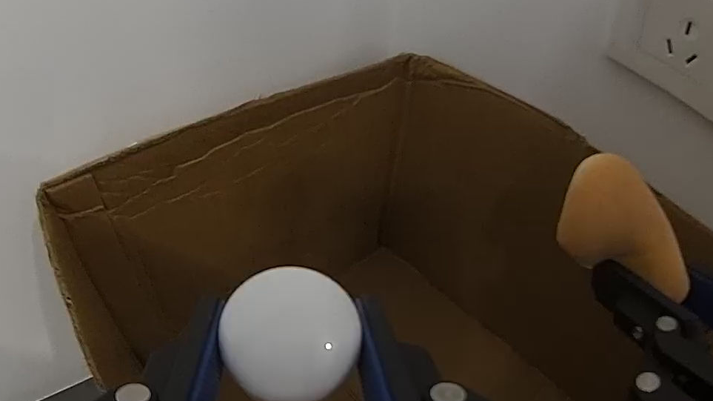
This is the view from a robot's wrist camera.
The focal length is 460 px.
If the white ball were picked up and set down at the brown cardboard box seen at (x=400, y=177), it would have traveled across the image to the right.
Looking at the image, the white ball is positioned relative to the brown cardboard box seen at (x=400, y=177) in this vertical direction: down.
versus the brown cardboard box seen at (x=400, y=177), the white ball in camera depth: closer
